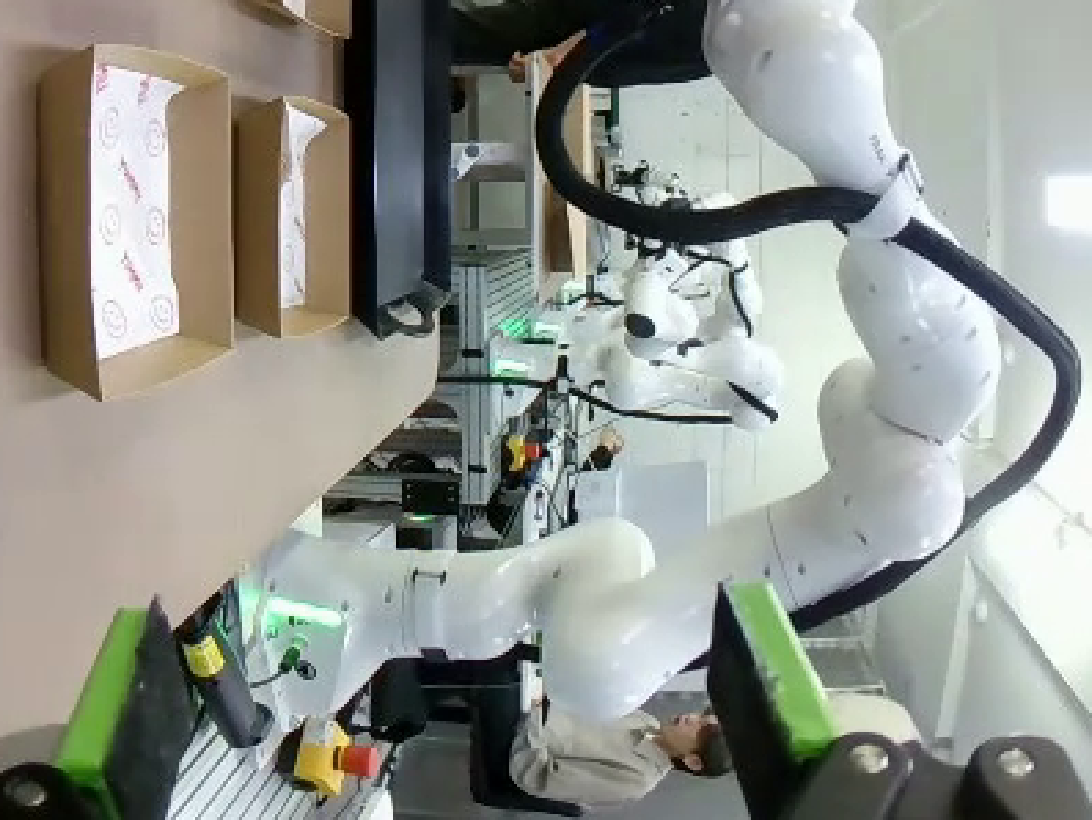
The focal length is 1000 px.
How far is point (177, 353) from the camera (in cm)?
48.9
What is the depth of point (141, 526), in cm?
47.9
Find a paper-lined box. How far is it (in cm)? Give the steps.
Position in the image: (136, 119)
Edge pixels: (136, 48), (136, 392)
Apparent size = 392 - 48 = 344 px
True size ≈ 15.9 cm
Distance from the camera = focal length · true size / apparent size = 1000 · 15.9 / 344 = 46.2 cm
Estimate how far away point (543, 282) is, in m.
3.017
